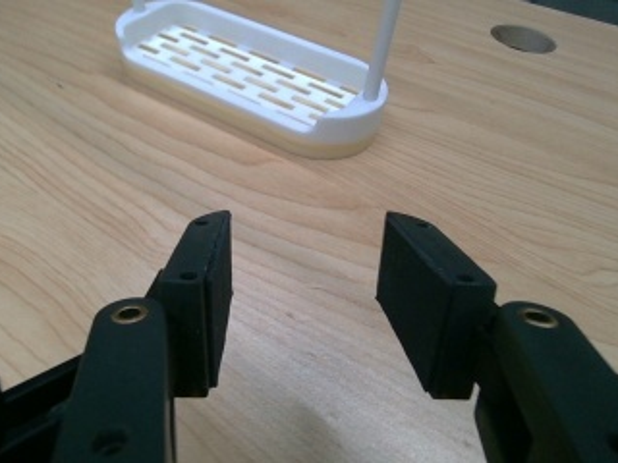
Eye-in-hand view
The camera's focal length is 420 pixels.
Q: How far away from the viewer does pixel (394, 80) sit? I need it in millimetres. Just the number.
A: 277
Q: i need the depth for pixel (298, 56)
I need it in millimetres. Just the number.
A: 245
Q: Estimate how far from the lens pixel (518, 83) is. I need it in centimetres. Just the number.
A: 29.3
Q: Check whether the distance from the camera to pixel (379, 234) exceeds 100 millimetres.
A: yes
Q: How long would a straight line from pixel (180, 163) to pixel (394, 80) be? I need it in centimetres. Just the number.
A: 15.5
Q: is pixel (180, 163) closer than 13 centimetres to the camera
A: no
